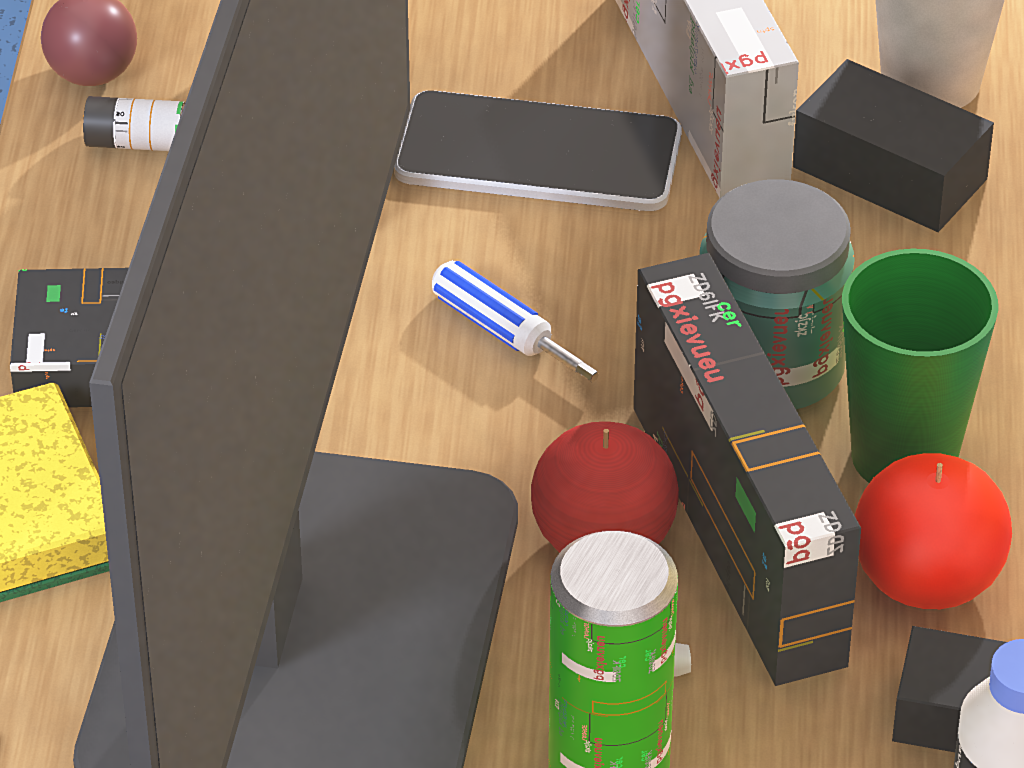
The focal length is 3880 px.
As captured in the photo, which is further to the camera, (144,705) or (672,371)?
(672,371)

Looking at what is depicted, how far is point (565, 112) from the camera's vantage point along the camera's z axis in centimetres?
201.0

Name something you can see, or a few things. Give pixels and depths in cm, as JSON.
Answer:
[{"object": "battery", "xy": [130, 123], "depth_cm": 198.4}, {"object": "phone", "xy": [539, 150], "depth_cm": 198.9}]

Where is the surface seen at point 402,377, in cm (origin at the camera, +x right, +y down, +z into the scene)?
(-5.3, -0.3, 188.4)

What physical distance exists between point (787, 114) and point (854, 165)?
0.151ft

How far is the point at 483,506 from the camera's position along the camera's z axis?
1.81m

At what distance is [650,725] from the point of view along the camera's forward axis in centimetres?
165.0

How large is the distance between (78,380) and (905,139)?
0.43m

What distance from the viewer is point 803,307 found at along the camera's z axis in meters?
1.81

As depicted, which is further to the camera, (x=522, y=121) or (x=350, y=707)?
(x=522, y=121)

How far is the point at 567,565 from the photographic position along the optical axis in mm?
1614

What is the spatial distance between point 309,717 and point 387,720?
35 mm

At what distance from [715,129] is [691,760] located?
0.38 meters

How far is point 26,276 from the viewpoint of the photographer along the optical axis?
1890mm

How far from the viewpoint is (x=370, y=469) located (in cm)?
182.6

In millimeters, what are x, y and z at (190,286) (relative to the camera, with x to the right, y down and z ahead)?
(-116, -35, 1396)

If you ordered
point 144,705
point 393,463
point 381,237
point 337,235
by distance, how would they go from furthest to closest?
point 381,237, point 393,463, point 337,235, point 144,705

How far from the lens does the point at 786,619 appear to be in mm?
1713
